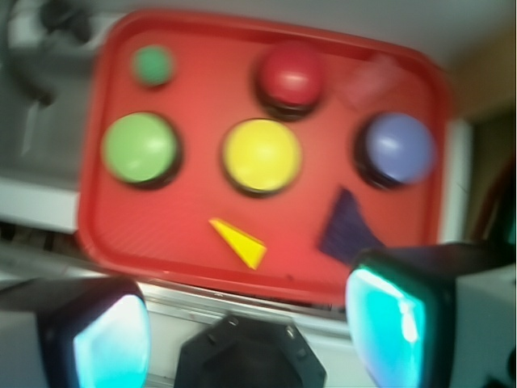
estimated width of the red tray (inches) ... 15.6
